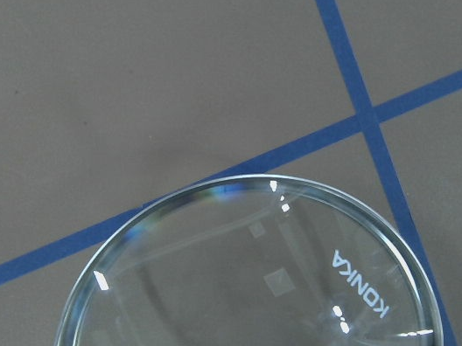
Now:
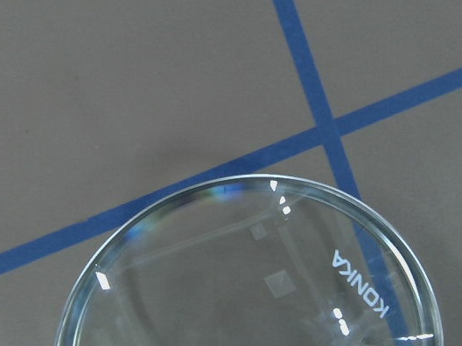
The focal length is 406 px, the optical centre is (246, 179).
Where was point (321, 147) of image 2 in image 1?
[361, 134]
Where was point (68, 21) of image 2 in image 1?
[122, 18]
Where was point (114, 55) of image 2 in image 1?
[164, 50]
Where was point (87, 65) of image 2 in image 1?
[140, 60]
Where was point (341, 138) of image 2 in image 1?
[380, 125]
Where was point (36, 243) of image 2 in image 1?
[92, 230]
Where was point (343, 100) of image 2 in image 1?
[381, 89]
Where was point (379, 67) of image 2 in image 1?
[415, 56]
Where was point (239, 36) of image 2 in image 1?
[282, 29]
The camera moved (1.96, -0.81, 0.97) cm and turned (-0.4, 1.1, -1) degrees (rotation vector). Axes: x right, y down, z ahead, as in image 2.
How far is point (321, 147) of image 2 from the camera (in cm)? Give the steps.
Same point in image 1: (361, 134)
Lens distortion: small
Without the rotation = (361, 134) rotated by (0.4, -1.1, 1) degrees = (353, 133)
Shift in x = 353 - 321 = 32 px
Pixels from centre = 353 - 246 = 107 px
Depth = (focal length * move right - pixels from centre * move ahead) / shift = (406 * 1.96 - 107 * 0.97) / 32 = (795.76 - 103.79) / 32 = 691.97 / 32 = 21.6 cm
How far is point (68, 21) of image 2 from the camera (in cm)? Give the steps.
Same point in image 1: (122, 18)
Lens distortion: small
Without the rotation = (122, 18) rotated by (0.4, -1.1, 1) degrees = (116, 11)
Shift in x = 116 - 68 = 48 px
Pixels from centre = 116 - 246 = -130 px
Depth = (focal length * move right - pixels from centre * move ahead) / shift = (406 * 1.96 - (-130) * 0.97) / 48 = (795.76 - (-126.1)) / 48 = 921.86 / 48 = 19.2 cm
